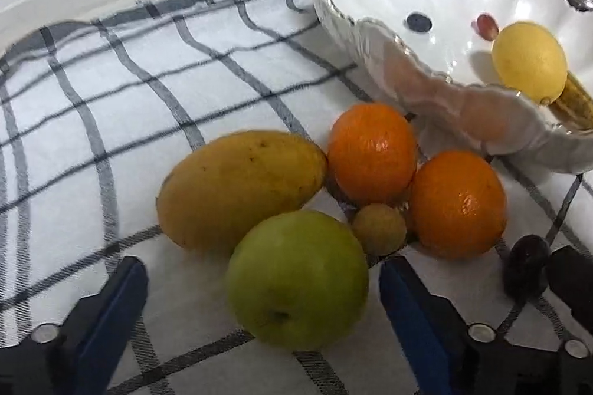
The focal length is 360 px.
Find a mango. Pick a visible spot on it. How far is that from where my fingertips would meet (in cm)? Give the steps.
Where the fingertips would meet: pixel (262, 259), depth ≈ 13.1 cm
Mango: pixel (239, 189), depth ≈ 13.5 cm
Forward = object depth − fingertip depth = 13.5 − 13.1 = 0.4 cm
Right of the fingertips ≈ -0.9 cm
Down from the fingertips ≈ -2.6 cm
Total distance = √(forward² + right² + down²) = √(0.4² + (-0.9)² + (-2.6)²) = 2.8 cm
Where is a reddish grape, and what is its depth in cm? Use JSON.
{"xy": [485, 23], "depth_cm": 26.6}
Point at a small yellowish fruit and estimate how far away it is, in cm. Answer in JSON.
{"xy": [379, 227], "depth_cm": 14.1}
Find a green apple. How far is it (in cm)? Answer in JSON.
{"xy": [298, 280], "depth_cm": 10.4}
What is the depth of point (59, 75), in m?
0.254
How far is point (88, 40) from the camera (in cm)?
28.1
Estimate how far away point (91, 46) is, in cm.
27.6
